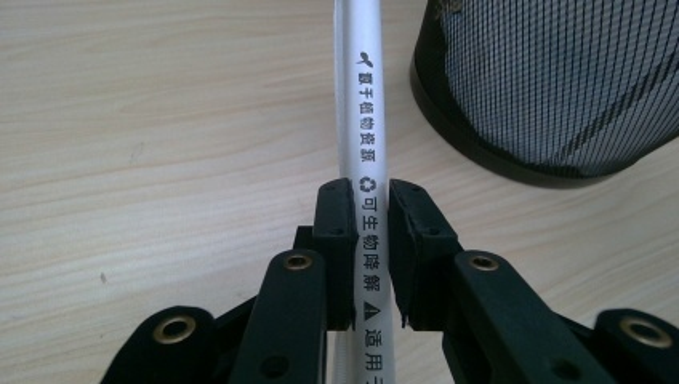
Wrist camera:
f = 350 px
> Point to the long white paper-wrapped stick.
[361, 79]
